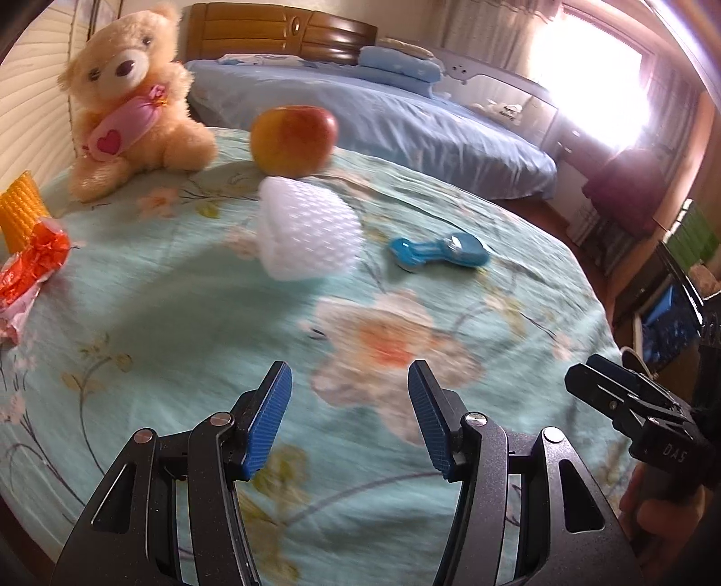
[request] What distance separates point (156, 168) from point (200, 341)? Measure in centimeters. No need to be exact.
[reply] 24 centimeters
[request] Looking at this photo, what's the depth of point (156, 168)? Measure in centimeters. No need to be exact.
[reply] 24 centimeters
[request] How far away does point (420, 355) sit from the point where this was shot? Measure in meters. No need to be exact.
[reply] 0.16 meters
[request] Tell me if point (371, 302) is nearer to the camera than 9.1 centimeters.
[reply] no
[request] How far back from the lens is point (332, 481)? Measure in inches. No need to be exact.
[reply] 4 inches
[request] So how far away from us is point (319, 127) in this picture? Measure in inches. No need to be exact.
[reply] 9 inches
